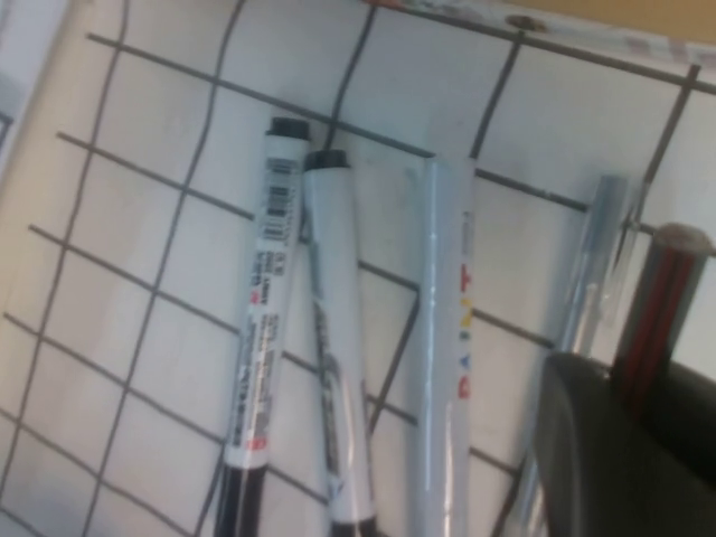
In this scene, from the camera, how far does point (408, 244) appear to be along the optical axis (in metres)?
0.218

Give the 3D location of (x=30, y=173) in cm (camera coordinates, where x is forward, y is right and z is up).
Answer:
(27.8, -12.9, 4.2)

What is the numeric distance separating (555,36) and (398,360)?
0.109 m

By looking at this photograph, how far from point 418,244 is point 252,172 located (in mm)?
67

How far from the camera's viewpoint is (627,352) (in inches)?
4.02

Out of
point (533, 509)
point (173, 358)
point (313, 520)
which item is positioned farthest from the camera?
point (173, 358)

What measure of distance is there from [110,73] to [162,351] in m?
0.111

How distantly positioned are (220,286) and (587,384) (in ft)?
0.563

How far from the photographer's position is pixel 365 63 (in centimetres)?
22.3

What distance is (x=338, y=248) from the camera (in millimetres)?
217

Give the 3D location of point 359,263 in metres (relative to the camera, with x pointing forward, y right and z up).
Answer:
(0.225, 0.004, 0.004)

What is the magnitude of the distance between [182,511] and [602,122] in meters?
0.200

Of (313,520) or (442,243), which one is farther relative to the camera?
(313,520)

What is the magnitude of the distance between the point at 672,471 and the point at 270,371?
17.6 cm

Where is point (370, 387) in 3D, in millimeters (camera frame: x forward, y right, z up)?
(225, 7, -37)

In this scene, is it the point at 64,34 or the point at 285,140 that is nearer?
the point at 285,140

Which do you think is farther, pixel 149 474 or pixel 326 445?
pixel 149 474

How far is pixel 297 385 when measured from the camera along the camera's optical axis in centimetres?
23.6

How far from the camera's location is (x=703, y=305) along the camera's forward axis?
0.609 ft

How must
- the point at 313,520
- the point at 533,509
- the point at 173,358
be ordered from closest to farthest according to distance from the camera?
the point at 533,509 < the point at 313,520 < the point at 173,358

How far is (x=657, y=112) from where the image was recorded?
189mm

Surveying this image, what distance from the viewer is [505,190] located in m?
0.206

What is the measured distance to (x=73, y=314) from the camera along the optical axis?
277mm
